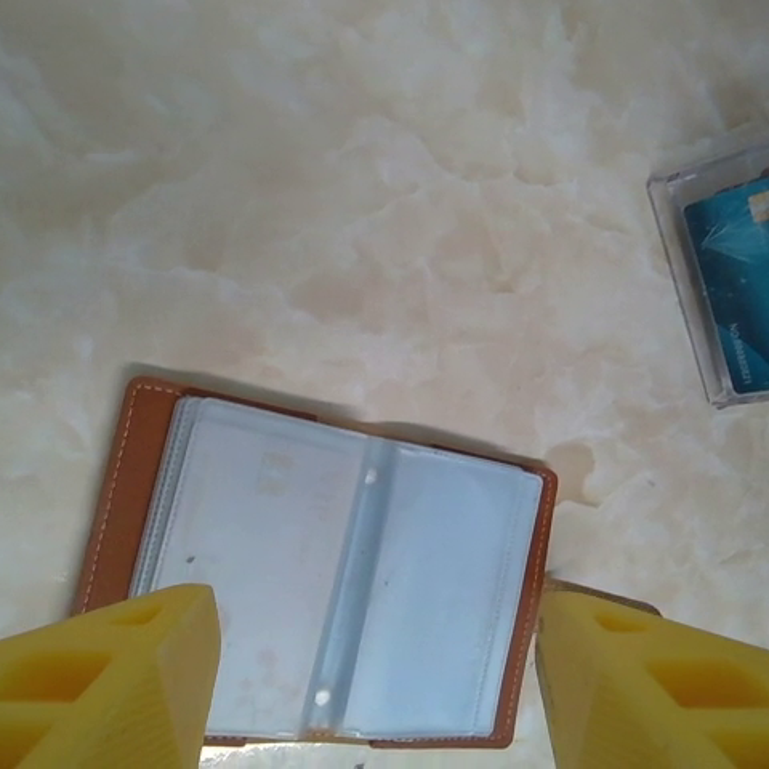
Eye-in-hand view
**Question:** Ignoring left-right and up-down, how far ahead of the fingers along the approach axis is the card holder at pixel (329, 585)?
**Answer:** 84 mm

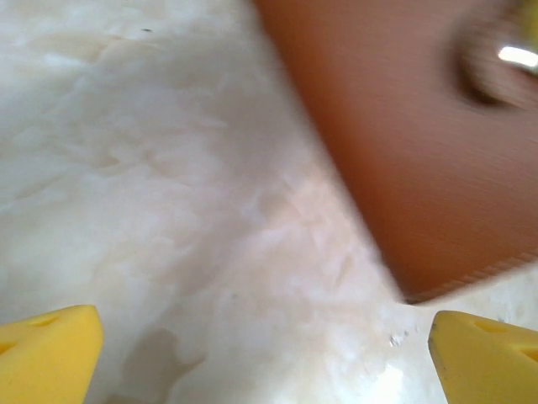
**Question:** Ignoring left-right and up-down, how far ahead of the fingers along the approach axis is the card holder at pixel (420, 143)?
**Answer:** 9 mm

